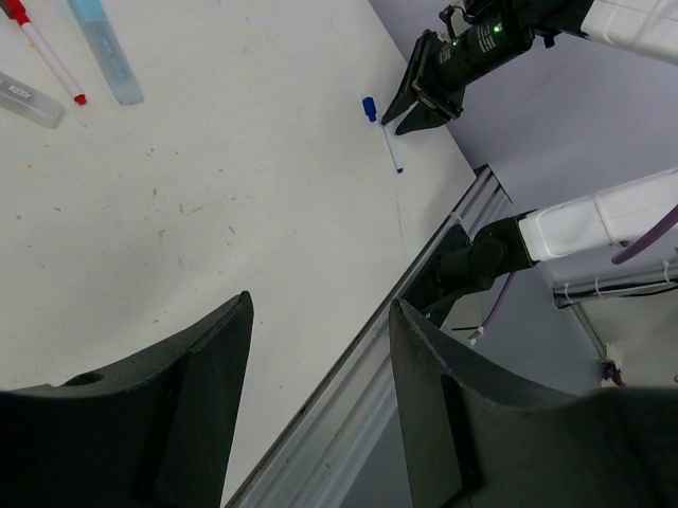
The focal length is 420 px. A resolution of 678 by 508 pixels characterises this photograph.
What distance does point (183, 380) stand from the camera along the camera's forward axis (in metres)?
0.08

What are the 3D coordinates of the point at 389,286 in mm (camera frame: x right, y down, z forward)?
(67, 38, 536)

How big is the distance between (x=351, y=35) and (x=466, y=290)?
41.0cm

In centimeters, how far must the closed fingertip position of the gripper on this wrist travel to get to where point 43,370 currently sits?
26.0

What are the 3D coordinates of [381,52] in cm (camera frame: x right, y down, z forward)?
(7.0, -32.5, 65.5)

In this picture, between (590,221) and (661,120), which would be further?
(661,120)

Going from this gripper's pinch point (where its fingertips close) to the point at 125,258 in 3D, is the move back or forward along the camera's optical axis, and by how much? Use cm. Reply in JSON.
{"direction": "forward", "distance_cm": 19.8}

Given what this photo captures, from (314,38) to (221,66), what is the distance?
0.17 meters

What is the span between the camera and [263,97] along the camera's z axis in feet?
1.58

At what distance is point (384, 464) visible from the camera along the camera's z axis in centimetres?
46.1

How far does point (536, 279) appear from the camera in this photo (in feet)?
2.57

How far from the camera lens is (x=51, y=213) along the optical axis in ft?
1.05

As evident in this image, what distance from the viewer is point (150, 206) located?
0.37 meters

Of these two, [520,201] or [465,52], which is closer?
[465,52]

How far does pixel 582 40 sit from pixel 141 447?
28.49 inches

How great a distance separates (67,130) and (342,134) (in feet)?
1.04

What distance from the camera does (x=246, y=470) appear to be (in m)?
0.37

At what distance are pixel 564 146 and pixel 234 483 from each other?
68.1cm

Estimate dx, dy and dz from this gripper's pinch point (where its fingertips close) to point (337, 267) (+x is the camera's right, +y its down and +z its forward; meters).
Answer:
(0.006, -0.005, 0.340)

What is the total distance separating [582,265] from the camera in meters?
0.78

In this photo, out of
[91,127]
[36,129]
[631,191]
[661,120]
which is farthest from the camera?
[661,120]

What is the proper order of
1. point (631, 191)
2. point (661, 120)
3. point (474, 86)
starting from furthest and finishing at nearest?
point (474, 86)
point (661, 120)
point (631, 191)

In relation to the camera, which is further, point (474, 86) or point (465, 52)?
point (474, 86)

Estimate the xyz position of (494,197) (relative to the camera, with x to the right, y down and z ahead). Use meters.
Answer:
(0.288, -0.109, 0.759)

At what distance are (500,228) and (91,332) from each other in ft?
1.42

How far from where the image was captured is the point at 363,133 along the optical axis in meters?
0.58

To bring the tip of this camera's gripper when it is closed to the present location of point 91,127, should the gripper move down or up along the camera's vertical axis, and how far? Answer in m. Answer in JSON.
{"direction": "up", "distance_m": 0.130}
